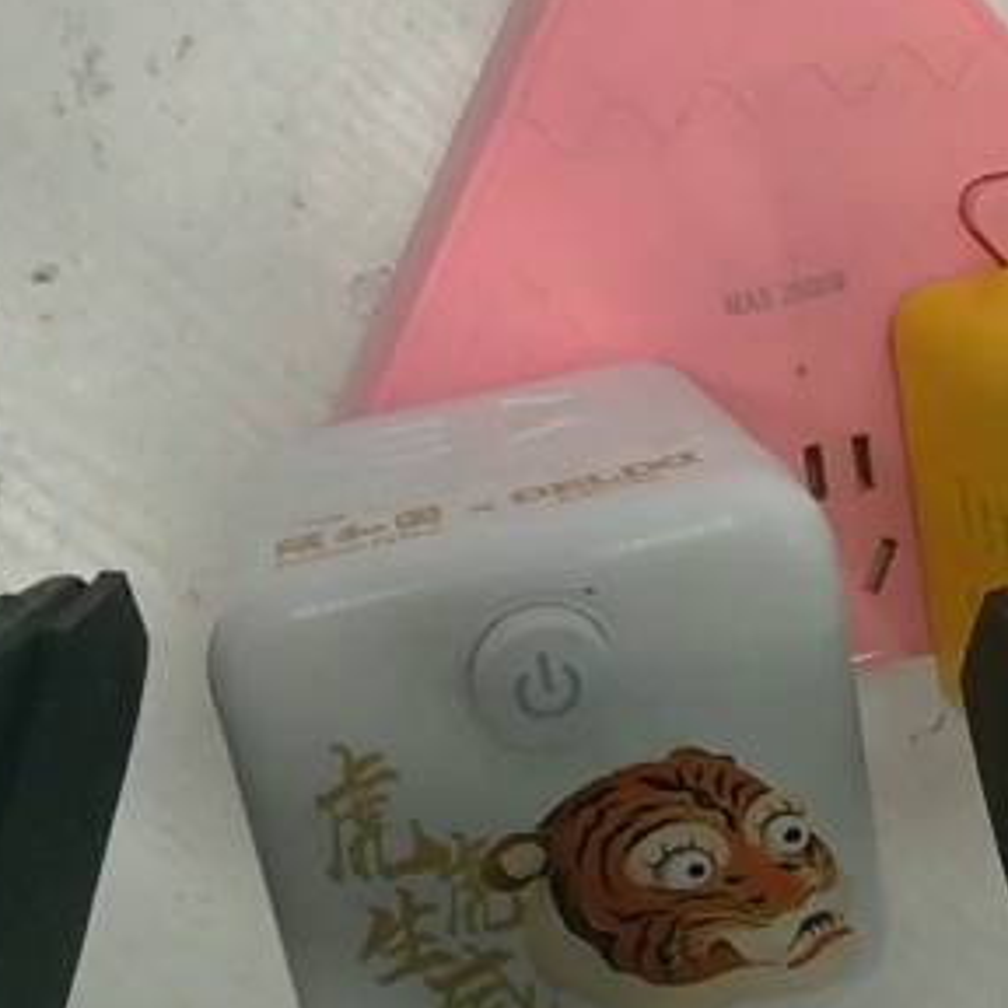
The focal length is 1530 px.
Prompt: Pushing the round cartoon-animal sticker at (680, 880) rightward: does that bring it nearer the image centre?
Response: No

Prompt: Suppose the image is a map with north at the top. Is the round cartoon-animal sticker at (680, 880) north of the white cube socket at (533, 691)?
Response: No

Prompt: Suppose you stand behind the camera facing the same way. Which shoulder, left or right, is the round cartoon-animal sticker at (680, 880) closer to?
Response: Right

